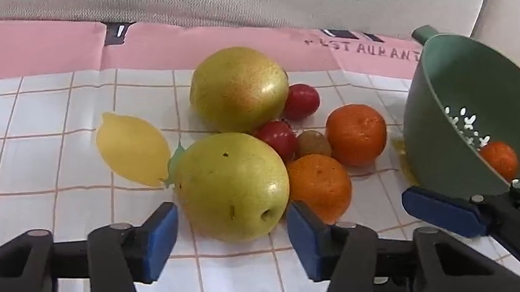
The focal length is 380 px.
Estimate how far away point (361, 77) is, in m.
0.354
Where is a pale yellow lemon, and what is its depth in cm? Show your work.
Location: (131, 148)
Opposite edges: (95, 136), (169, 161)
Size in the image = √((169 - 95)² + (161 - 136)²) = 78 px
Physical size ≈ 5.5 cm
Distance from the camera = focal length × physical size / size in the image = 380 × 5.5 / 78 = 26.8 cm
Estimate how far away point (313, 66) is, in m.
0.353
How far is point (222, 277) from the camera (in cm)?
20.2
